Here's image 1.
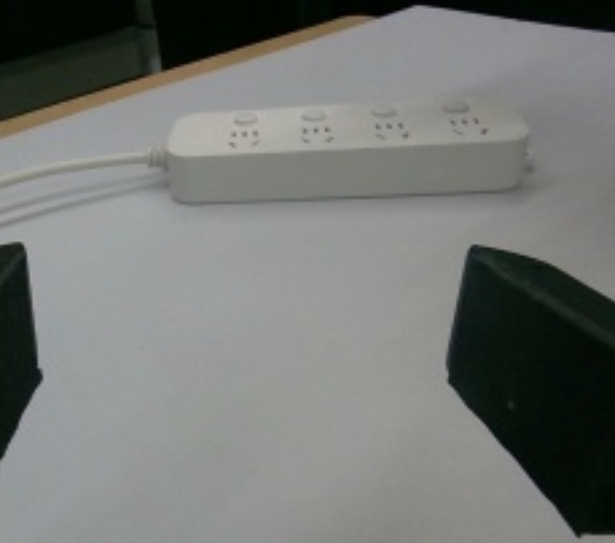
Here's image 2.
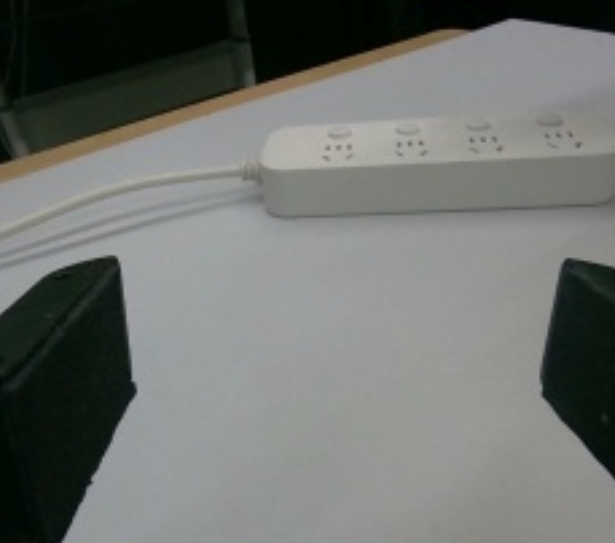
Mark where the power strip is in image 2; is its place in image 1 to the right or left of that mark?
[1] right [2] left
[2]
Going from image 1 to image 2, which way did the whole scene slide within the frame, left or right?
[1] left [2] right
[2]
